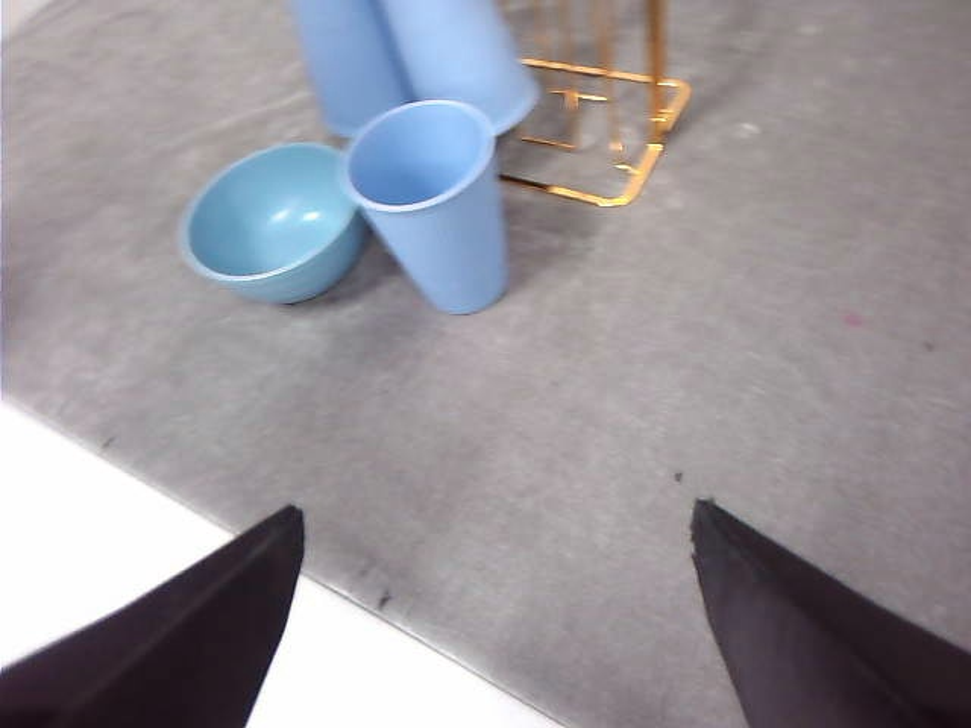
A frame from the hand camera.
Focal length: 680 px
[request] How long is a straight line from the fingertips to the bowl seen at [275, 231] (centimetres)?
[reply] 41.7
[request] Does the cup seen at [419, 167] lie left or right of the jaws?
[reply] left
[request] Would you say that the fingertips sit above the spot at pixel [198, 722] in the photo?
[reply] yes
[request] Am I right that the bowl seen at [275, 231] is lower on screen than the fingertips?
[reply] no
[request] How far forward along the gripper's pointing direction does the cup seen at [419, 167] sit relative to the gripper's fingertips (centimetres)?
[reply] 30.5
